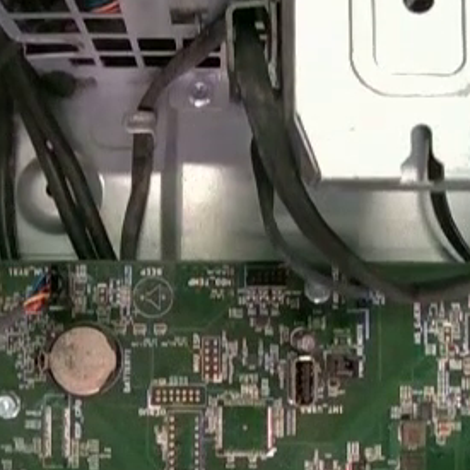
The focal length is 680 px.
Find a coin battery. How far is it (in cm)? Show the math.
Pixel: (84, 354)
Edge pixels: (58, 386), (110, 334)
Size in pixels = sqrt((110 - 58)^2 + (386 - 334)^2) = 74 px
Real size ≈ 2.2 cm
Depth = focal length * real size / size in pixels = 680 * 2.2 / 74 = 20.2 cm
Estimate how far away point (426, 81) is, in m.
0.129
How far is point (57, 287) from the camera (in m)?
0.194
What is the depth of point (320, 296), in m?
0.207
